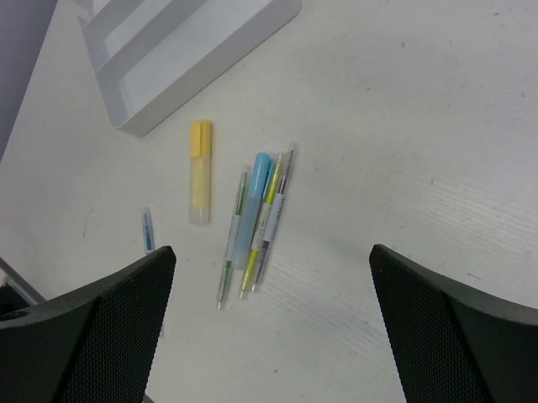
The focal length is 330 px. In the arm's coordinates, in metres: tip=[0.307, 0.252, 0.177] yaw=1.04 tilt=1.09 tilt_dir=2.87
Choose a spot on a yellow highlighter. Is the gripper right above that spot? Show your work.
Yellow highlighter: at (198, 172)
Spot straight below the gripper: (354, 252)
Offset right in the image ≈ -0.164 m
Offset up in the image ≈ 0.088 m
Image right, in the arm's axes = (cos(yaw), sin(yaw)) = (cos(1.04), sin(1.04)) = (0.506, 0.862)
Image up, in the arm's axes = (-sin(yaw), cos(yaw)) = (-0.862, 0.506)
Move = offset right · image right + offset up · image up = -0.164 · (0.506, 0.862) + 0.088 · (-0.862, 0.506) = (-0.159, -0.097) m
New position = tip + move = (0.307, 0.252) + (-0.159, -0.097) = (0.148, 0.155) m
Length of the move = √((-0.159)² + (-0.097)²) = 0.186 m
Lined up (within 0.02 m)? 0.186 ≥ 0.02, so no
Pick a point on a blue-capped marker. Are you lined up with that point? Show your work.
Blue-capped marker: at (252, 210)
Spot straight below the gripper: (354, 252)
Offset right in the image ≈ -0.096 m
Offset up in the image ≈ 0.042 m
Image right, in the arm's axes = (cos(yaw), sin(yaw)) = (cos(1.04), sin(1.04)) = (0.506, 0.862)
Image up, in the arm's axes = (-sin(yaw), cos(yaw)) = (-0.862, 0.506)
Move = offset right · image right + offset up · image up = -0.096 · (0.506, 0.862) + 0.042 · (-0.862, 0.506) = (-0.085, -0.062) m
New position = tip + move = (0.307, 0.252) + (-0.085, -0.062) = (0.222, 0.190) m
Length of the move = √((-0.085)² + (-0.062)²) = 0.105 m
Lined up (within 0.02 m)? 0.105 ≥ 0.02, so no
